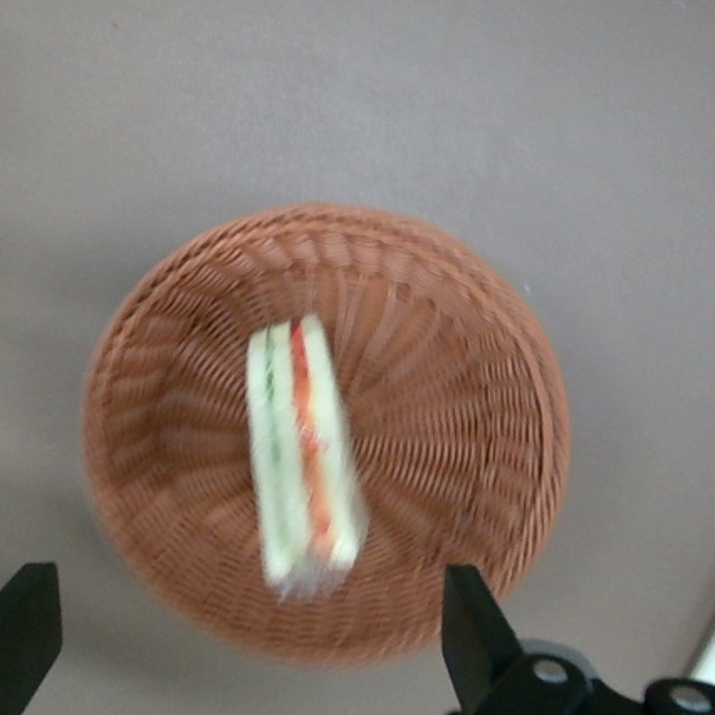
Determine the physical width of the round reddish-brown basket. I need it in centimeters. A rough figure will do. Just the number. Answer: 29
